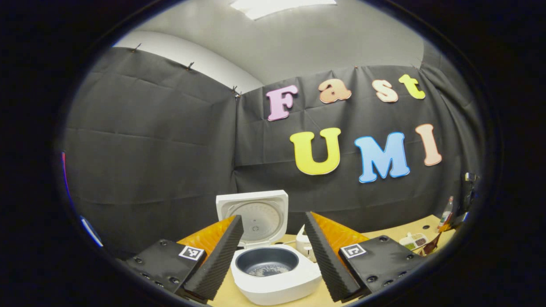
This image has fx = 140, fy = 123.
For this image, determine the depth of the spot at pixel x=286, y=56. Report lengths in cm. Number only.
205.1
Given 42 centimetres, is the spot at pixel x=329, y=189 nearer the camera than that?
No
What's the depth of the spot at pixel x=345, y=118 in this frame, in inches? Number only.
32.8
